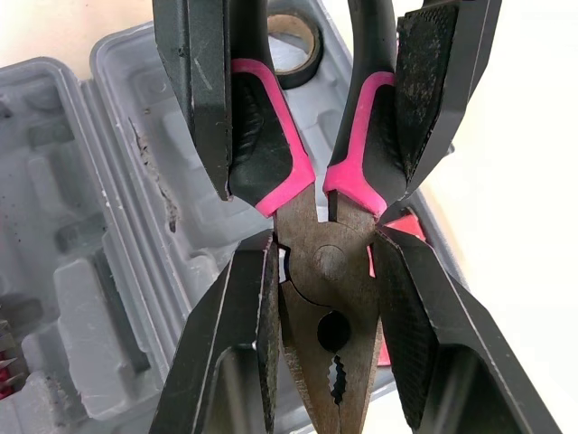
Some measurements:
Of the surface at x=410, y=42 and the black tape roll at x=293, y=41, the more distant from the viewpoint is the black tape roll at x=293, y=41.
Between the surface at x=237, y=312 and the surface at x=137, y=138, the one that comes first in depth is the surface at x=237, y=312.
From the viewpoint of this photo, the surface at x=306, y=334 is 0.088 metres away.
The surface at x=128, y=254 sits 0.151 metres from the camera.
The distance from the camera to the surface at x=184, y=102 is 0.076 metres.
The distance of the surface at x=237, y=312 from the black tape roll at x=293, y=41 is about 0.166 metres.
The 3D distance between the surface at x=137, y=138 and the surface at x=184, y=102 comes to 0.107 metres.
